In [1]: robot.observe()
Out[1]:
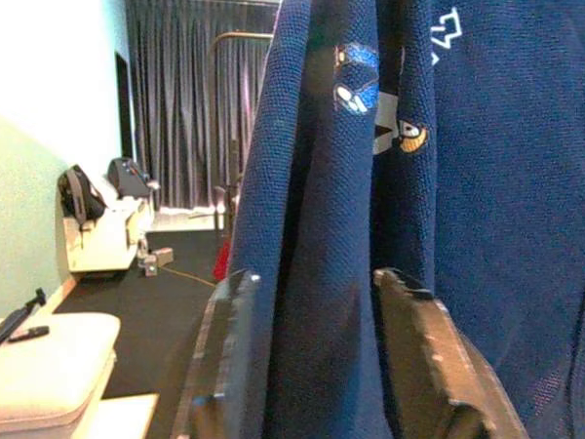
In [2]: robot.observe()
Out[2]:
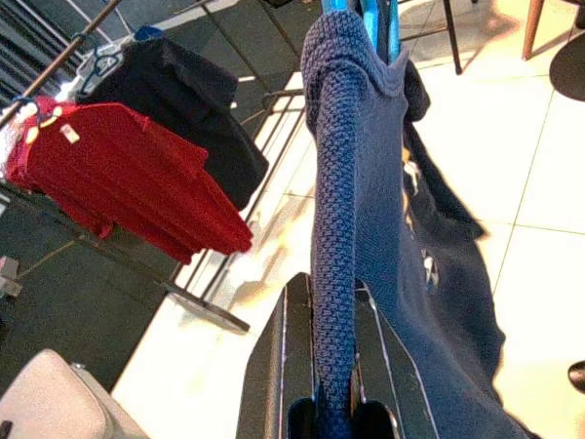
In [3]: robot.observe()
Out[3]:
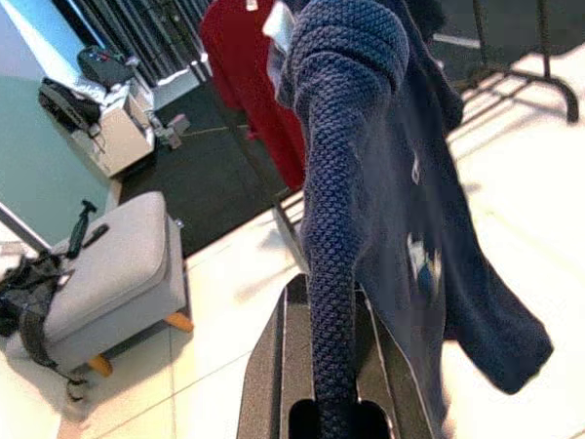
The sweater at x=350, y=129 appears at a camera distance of 0.079 m.
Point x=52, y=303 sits 1.103 m from the camera.
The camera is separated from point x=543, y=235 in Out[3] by 1.048 m.
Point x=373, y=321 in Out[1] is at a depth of 0.111 m.
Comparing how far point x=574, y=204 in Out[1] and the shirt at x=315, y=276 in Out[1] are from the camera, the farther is point x=574, y=204 in Out[1].
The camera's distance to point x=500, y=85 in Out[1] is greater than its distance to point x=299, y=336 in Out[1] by 0.036 m.
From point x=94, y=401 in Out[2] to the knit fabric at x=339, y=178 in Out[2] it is 1.180 m.
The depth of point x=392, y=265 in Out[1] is 0.121 m.
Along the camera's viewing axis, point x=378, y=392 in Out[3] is 0.065 m out.
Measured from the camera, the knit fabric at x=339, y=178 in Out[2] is 0.077 m away.
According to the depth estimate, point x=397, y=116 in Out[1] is 0.133 m from the camera.
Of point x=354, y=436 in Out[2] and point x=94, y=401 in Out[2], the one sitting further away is point x=94, y=401 in Out[2].
